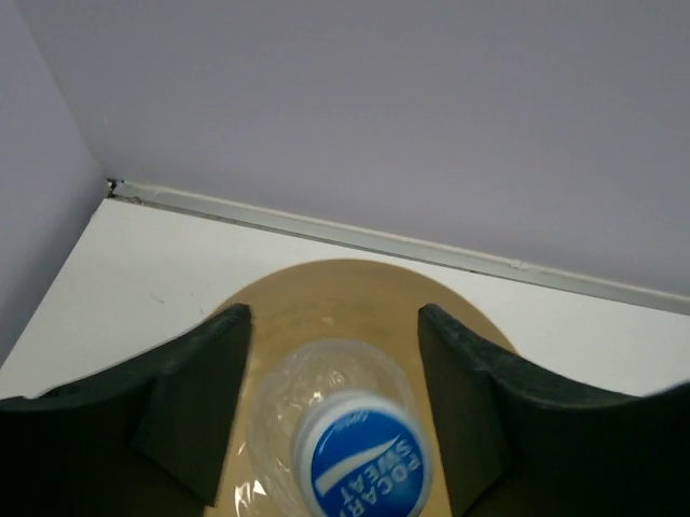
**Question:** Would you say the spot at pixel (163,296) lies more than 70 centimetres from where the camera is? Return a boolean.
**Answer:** False

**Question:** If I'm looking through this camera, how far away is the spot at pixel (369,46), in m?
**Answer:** 0.40 metres.

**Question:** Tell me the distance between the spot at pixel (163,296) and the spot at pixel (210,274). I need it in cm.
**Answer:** 6 centimetres.

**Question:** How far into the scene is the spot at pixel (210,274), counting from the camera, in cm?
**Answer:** 55 centimetres.

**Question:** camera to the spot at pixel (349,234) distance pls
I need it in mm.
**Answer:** 623 millimetres.

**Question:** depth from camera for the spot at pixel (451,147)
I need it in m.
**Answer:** 0.48 metres.

